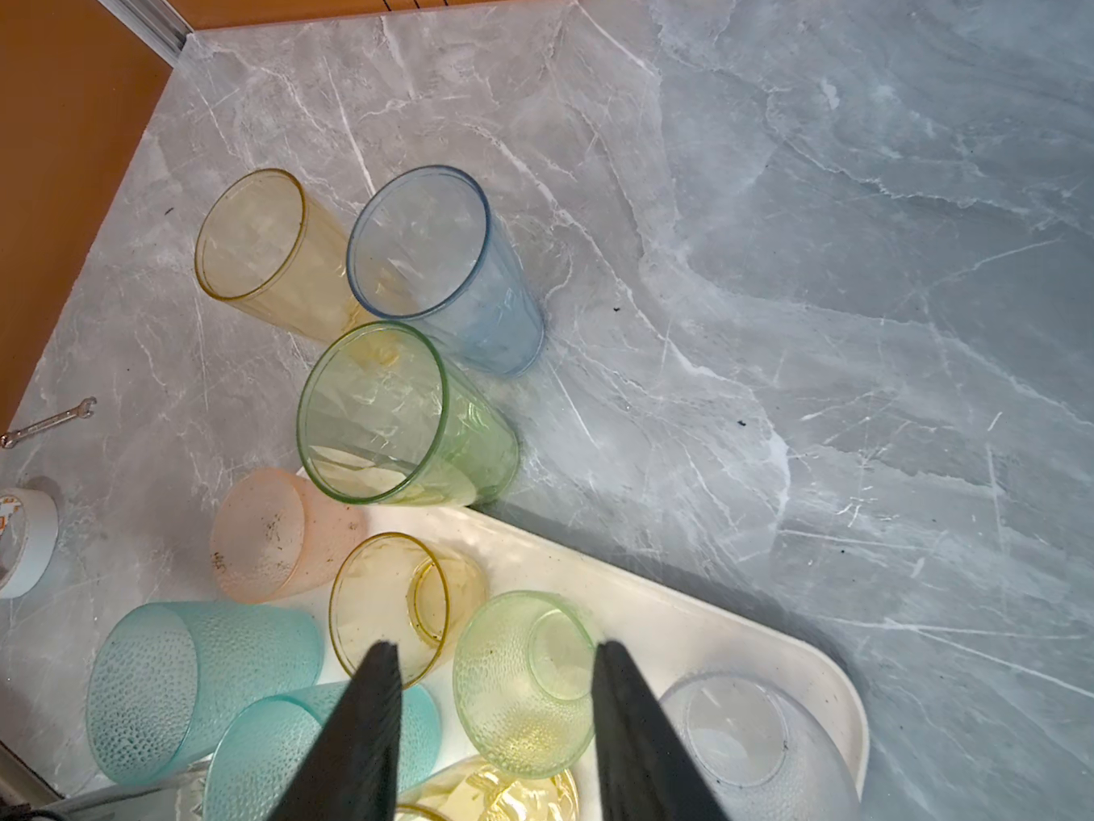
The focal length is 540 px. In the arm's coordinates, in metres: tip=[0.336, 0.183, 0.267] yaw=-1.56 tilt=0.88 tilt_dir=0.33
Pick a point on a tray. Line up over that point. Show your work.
Tray: at (681, 638)
Spot straight below the gripper: (653, 603)
Gap right in the image ≈ 0.014 m
Gap up in the image ≈ -0.017 m
Image right, in the arm's axes = (cos(yaw), sin(yaw)) = (cos(-1.56), sin(-1.56)) = (0.011, -1.000)
Image up, in the arm's axes = (-sin(yaw), cos(yaw)) = (1.000, 0.011)
Move = gap right × image right + gap up × image up = 0.014 × (0.011, -1.000) + (-0.017) × (1.000, 0.011) = (-0.017, -0.014) m
New position = tip + move = (0.336, 0.183) + (-0.017, -0.014) = (0.319, 0.169) m
Length of the move = √((-0.017)² + (-0.014)²) = 0.022 m
Lined up before moving (within 0.02 m)? 0.022 ≥ 0.02, so no
